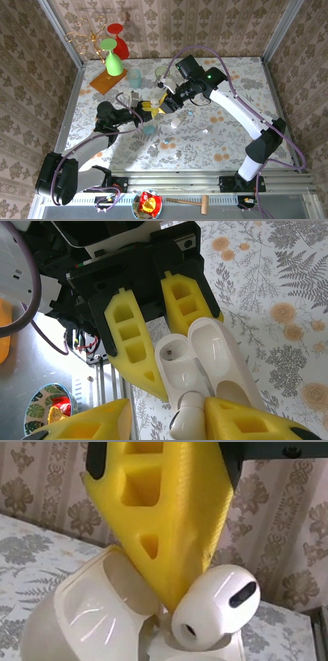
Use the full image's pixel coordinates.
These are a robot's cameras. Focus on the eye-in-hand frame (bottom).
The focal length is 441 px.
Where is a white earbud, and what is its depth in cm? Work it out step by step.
Pixel: (215, 601)
Edges: (194, 583), (235, 632)
Size in the image = √((235 - 194)² + (632 - 583)²) = 64 px
Real size ≈ 1.4 cm
Distance = focal length × real size / size in the image = 441 × 1.4 / 64 = 9.6 cm
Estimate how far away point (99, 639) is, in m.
0.072
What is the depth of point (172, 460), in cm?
10.3
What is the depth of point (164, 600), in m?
0.099
